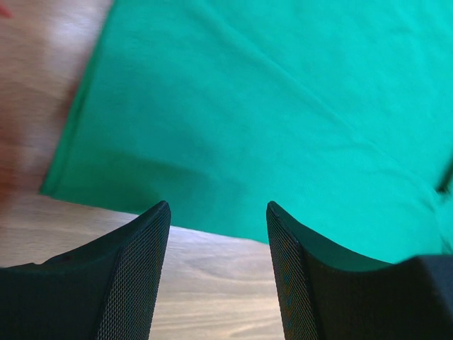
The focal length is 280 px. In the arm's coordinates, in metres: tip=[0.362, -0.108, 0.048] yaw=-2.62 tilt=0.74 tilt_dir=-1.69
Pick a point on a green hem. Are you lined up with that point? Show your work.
Green hem: pixel (212, 212)
Where the gripper would land if it went straight down: (192, 188)
Error right in the image ≈ 0.014 m
Error up in the image ≈ -0.020 m
Image right, in the arm's axes = (cos(yaw), sin(yaw)) = (cos(-2.62), sin(-2.62)) = (-0.867, -0.498)
Image up, in the arm's axes = (-sin(yaw), cos(yaw)) = (0.498, -0.867)
Move = error right * image right + error up * image up = 0.014 * (-0.867, -0.498) + (-0.020) * (0.498, -0.867) = (-0.022, 0.010) m
Goal = tip + move = (0.362, -0.108) + (-0.022, 0.010) = (0.340, -0.098) m
Distance to move = sqrt((-0.022)^2 + 0.010^2) = 0.024 m
Lined up (within 0.02 m)? 0.024 >= 0.02, so no
